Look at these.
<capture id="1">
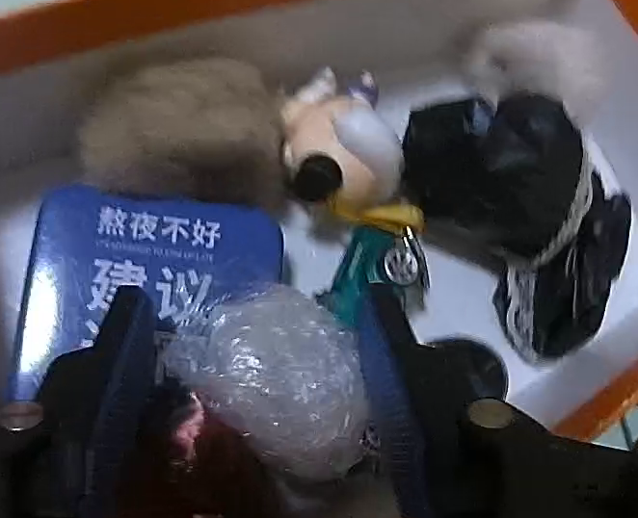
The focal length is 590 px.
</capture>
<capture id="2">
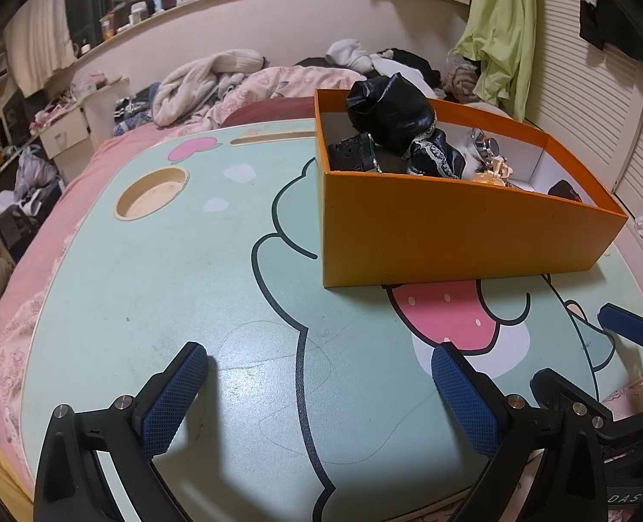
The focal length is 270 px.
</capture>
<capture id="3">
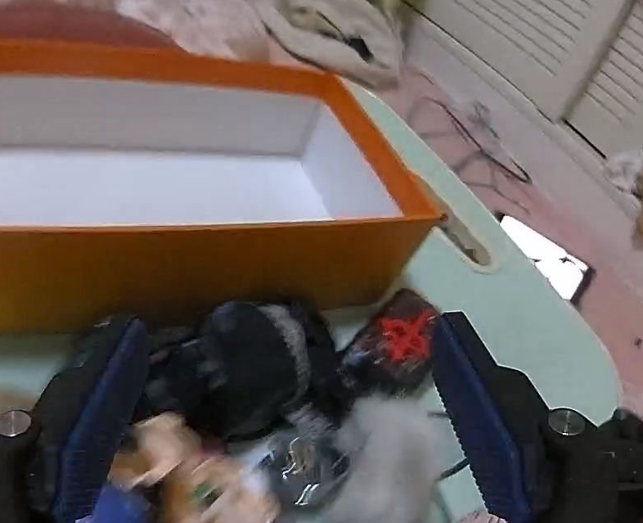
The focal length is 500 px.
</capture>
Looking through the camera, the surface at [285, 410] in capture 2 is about 9.7 centimetres away.
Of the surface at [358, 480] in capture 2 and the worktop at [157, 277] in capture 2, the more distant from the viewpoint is the worktop at [157, 277] in capture 2.
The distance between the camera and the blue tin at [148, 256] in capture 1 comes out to 13.8 centimetres.
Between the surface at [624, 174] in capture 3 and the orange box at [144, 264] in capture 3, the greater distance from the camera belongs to the surface at [624, 174] in capture 3.
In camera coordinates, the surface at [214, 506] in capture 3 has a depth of 13.2 centimetres.
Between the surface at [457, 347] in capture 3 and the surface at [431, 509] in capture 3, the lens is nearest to the surface at [457, 347] in capture 3.
